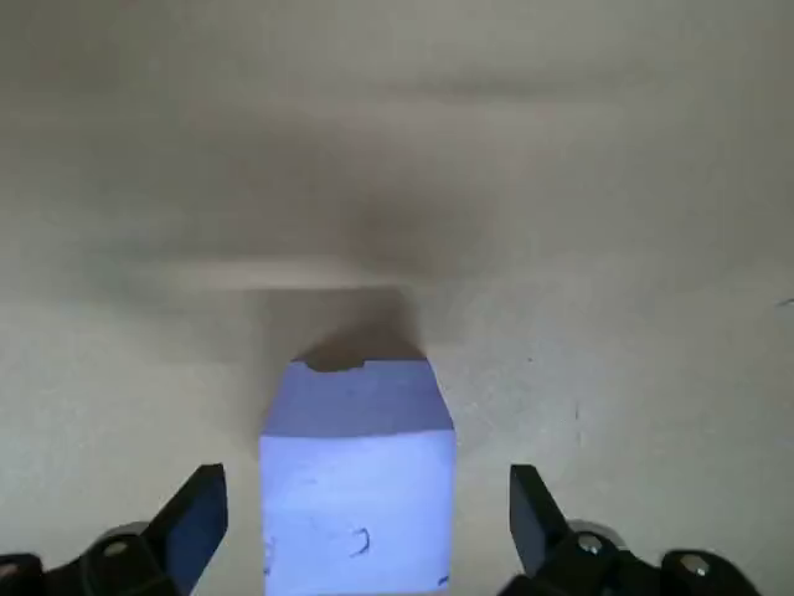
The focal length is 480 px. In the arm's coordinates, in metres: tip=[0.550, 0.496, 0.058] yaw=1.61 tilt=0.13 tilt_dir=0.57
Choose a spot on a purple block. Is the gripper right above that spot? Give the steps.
Purple block: at (356, 443)
Spot straight below the gripper: (372, 468)
Offset right in the image ~ -0.004 m
Offset up in the image ~ 0.019 m
Image right, in the arm's axes = (cos(yaw), sin(yaw)) = (cos(1.61), sin(1.61)) = (-0.039, 0.999)
Image up, in the arm's axes = (-sin(yaw), cos(yaw)) = (-0.999, -0.039)
Move = offset right * image right + offset up * image up = -0.004 * (-0.039, 0.999) + 0.019 * (-0.999, -0.039) = (-0.019, -0.005) m
Goal = tip + move = (0.550, 0.496) + (-0.019, -0.005) = (0.531, 0.491) m
Distance to move = sqrt((-0.019)**2 + (-0.005)**2) = 0.01965 m
Lined up (within 0.02 m)? 0.01965 < 0.02, so yes
